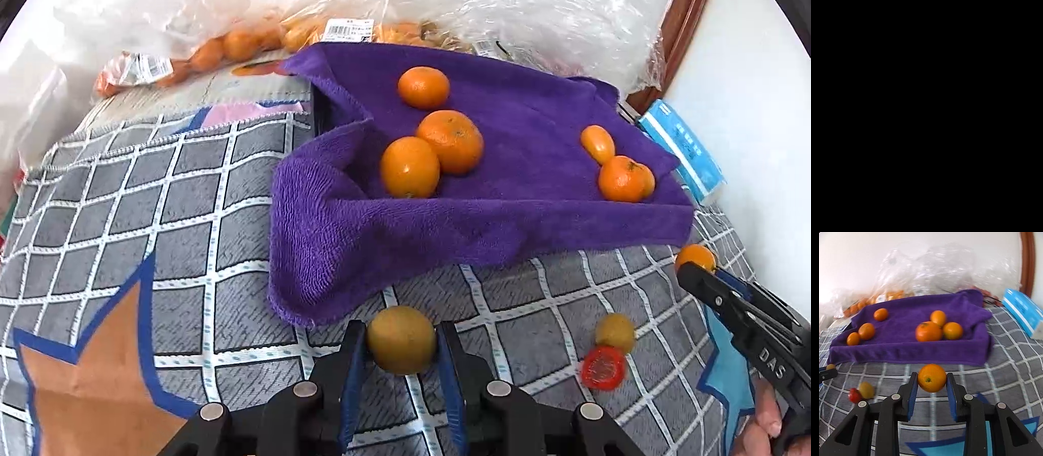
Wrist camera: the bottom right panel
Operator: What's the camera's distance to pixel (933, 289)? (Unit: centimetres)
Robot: About 33.0cm
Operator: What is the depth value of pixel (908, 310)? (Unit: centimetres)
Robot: About 31.5cm
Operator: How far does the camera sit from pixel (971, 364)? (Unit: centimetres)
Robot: About 16.1cm
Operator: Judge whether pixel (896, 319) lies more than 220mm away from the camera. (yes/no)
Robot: Yes
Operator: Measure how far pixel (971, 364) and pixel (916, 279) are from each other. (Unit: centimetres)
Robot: About 32.2cm
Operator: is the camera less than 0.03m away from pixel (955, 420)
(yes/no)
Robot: No
